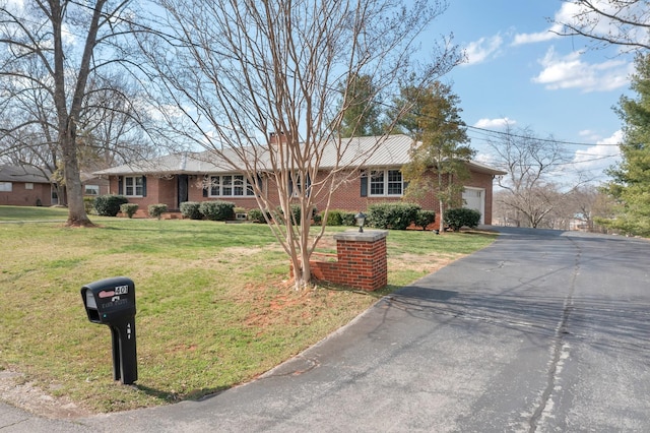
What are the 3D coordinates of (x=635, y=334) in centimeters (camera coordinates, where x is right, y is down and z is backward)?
(352, 134, -512)

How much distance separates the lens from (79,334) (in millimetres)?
5684

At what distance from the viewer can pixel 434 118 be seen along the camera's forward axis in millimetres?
17312

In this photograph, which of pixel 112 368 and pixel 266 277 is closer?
pixel 112 368

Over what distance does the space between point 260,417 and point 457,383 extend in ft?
5.63

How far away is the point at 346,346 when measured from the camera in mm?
4965

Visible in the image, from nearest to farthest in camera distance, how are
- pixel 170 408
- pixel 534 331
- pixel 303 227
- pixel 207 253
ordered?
pixel 170 408 < pixel 534 331 < pixel 303 227 < pixel 207 253

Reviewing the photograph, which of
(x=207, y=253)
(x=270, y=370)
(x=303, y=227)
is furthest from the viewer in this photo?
(x=207, y=253)

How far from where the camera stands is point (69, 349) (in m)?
5.27

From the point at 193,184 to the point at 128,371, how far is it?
23.7 m

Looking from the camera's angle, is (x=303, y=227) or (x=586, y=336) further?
(x=303, y=227)

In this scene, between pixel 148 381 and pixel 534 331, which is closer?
pixel 148 381

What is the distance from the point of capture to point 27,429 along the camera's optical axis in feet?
10.7

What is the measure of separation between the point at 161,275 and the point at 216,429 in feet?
17.1

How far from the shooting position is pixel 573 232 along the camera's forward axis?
2128cm

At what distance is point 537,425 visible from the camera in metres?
3.17

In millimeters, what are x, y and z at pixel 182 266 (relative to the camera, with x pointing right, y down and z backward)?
(-2747, 968, -8688)

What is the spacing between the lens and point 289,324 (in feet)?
19.0

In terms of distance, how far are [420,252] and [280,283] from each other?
201 inches

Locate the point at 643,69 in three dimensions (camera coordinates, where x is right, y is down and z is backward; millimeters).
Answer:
(13979, -6443, -19812)

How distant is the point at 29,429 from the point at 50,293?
14.8 ft

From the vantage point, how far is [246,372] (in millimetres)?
4387

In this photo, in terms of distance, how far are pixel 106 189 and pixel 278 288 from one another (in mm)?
51771
